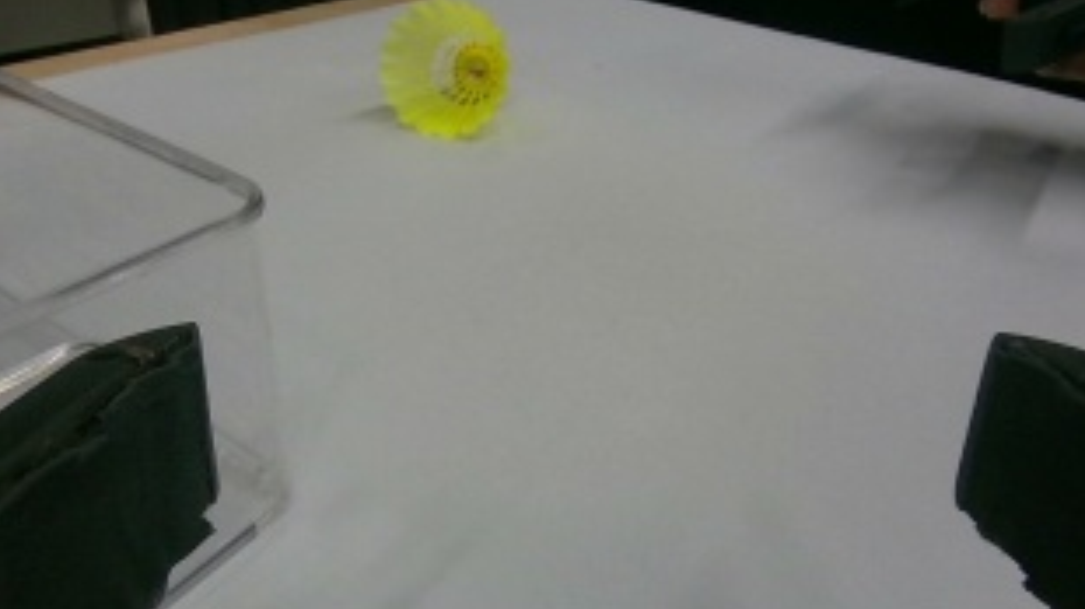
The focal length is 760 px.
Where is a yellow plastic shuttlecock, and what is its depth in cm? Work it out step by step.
Location: (446, 57)
Opposite edges: (383, 68), (509, 68)
Size in the image = 509 − 383 = 126 px
True size ≈ 6.1 cm
Depth = focal length × true size / size in the image = 760 × 6.1 / 126 = 36.8 cm
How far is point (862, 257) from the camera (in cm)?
30.7
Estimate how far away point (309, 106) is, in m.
0.379
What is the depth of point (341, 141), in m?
0.349
